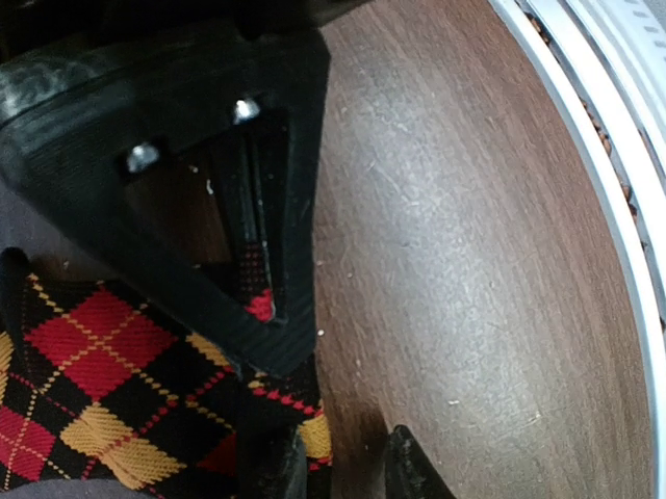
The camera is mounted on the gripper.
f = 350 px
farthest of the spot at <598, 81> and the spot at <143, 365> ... the spot at <598, 81>
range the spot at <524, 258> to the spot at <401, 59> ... 8.5 cm
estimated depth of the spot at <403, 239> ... 10.8 cm
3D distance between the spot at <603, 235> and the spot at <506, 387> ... 6.9 cm
